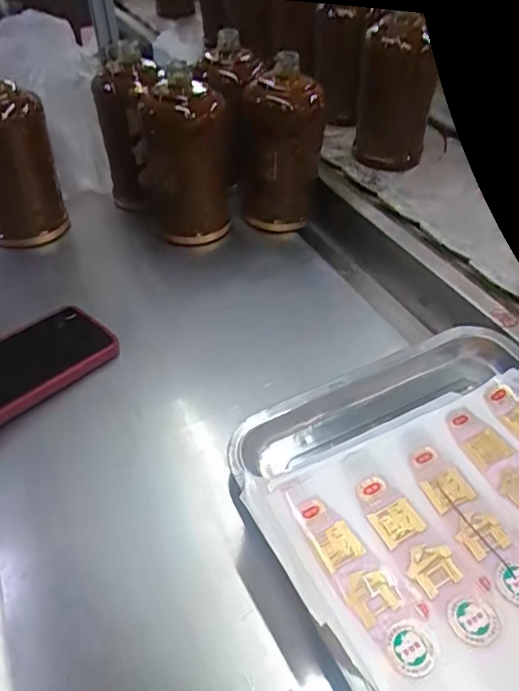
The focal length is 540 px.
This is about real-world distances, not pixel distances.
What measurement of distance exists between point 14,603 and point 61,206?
1.432 ft

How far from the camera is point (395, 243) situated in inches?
22.83

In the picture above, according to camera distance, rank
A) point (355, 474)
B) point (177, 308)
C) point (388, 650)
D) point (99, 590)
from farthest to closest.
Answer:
1. point (177, 308)
2. point (355, 474)
3. point (99, 590)
4. point (388, 650)

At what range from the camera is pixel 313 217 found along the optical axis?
2.147 ft

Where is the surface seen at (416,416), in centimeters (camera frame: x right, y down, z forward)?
(12.4, 5.6, 42.9)

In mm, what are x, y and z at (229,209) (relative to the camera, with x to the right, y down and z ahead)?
(-39, -178, 707)

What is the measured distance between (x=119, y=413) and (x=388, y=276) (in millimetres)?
323

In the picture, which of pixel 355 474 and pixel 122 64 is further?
pixel 122 64

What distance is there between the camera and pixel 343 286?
58.1 cm

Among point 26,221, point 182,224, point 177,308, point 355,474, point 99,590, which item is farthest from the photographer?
point 182,224

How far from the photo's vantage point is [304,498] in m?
0.38

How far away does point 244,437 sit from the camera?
15.85 inches

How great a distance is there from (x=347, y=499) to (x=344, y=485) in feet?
0.04

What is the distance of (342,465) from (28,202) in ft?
1.47

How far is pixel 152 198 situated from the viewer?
0.67 metres

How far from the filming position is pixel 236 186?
2.239 ft

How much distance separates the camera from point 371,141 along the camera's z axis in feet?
2.37

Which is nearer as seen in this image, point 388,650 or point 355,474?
point 388,650

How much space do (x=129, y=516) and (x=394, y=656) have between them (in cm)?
19.3

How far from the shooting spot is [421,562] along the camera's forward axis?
1.140 feet

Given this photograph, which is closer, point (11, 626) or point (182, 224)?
point (11, 626)

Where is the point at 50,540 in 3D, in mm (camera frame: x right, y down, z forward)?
(-144, 134, 374)

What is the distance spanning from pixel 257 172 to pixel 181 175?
0.298 feet
